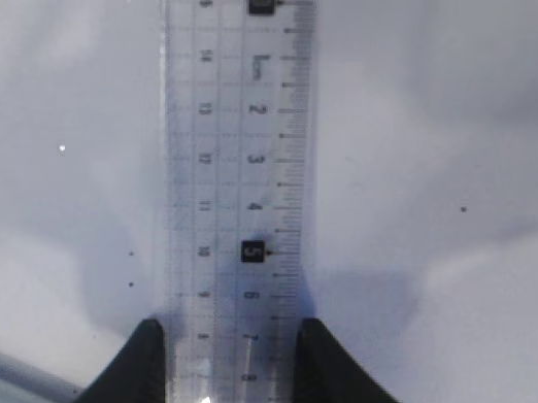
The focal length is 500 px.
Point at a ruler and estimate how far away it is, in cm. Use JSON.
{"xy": [237, 56], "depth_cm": 9.4}
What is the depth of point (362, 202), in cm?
10.6
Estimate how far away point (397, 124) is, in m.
0.100
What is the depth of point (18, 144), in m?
0.105
